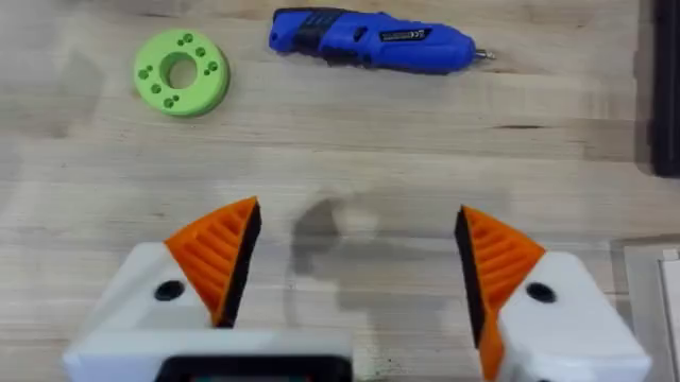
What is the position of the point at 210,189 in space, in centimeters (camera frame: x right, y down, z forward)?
(-13.9, 0.5, 40.4)

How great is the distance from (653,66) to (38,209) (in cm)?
67.2

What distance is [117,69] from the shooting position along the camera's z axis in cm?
41.0

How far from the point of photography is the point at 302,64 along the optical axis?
415 millimetres

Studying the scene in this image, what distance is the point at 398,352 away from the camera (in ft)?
1.311

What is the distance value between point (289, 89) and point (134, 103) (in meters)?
0.163

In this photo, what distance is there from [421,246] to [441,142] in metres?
0.113

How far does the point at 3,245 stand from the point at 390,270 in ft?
1.299

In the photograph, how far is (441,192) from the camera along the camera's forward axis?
41.1 centimetres

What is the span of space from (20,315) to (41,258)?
0.198ft

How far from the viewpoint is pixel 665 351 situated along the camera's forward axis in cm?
36.8

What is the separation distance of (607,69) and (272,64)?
0.364 meters

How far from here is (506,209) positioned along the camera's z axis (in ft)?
1.350

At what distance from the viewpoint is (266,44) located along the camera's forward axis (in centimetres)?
41.6

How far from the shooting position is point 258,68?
1.357 feet

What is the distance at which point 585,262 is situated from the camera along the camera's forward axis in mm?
410

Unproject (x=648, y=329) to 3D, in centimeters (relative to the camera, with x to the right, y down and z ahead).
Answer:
(30.2, 14.4, 38.5)

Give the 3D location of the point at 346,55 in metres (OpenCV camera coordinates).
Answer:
(0.002, -0.130, 0.391)
